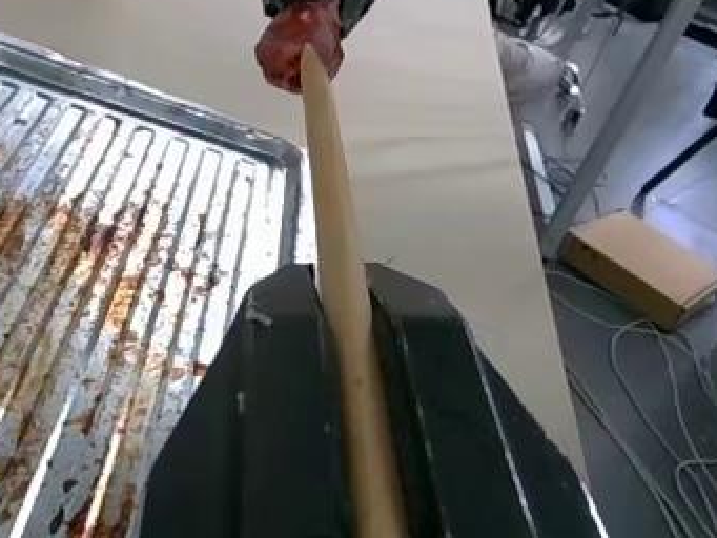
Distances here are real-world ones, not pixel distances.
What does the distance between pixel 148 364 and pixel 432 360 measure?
0.466ft

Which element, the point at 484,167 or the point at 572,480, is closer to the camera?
the point at 572,480

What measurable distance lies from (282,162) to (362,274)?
0.229 metres

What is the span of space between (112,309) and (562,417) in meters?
0.133

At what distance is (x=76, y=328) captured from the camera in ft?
0.667

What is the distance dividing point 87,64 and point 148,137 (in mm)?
73

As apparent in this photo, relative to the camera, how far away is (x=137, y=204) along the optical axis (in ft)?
0.846

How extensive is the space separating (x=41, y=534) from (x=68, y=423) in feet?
0.098

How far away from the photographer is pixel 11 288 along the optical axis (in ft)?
0.675

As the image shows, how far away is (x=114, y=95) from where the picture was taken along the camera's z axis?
1.003ft

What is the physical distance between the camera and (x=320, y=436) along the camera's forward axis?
0.216 ft

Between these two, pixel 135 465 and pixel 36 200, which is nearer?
pixel 135 465

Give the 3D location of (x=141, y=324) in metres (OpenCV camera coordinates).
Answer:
(-0.057, 0.015, 0.213)

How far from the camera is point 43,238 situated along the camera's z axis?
0.227 meters

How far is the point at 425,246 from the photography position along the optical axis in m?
0.306

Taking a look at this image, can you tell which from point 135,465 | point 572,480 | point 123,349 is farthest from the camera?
point 123,349

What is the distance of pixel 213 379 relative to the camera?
0.241 ft

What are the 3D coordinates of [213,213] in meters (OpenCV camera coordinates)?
(-0.048, -0.018, 0.269)

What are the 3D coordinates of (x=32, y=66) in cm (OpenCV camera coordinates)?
(-12.4, -7.7, 30.1)

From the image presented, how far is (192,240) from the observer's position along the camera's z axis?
0.252 metres

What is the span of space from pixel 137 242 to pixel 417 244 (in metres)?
0.108

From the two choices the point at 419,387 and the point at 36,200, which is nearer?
the point at 419,387

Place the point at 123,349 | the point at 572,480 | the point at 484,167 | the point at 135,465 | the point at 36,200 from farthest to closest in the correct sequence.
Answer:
the point at 484,167
the point at 36,200
the point at 123,349
the point at 135,465
the point at 572,480
